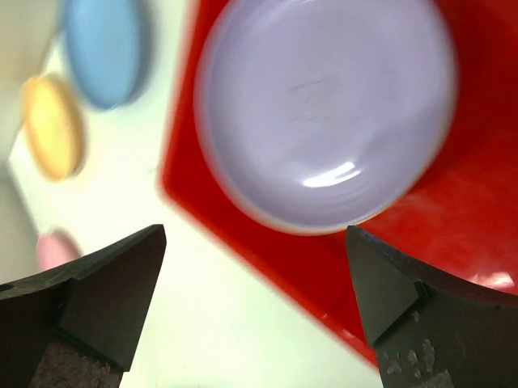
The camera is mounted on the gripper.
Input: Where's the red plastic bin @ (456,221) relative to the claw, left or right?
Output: Right, judging by the image.
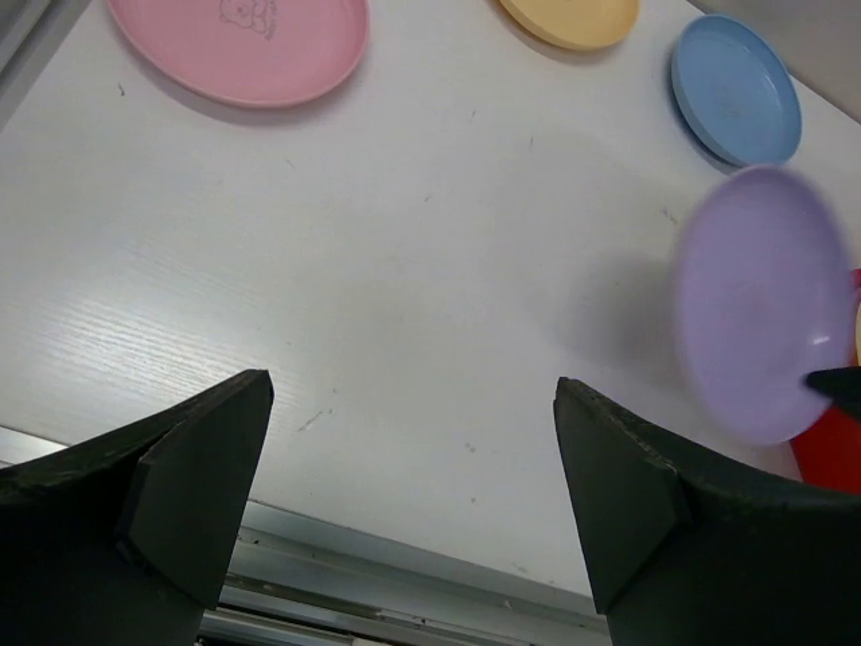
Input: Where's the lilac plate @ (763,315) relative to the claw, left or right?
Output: Right, judging by the image.
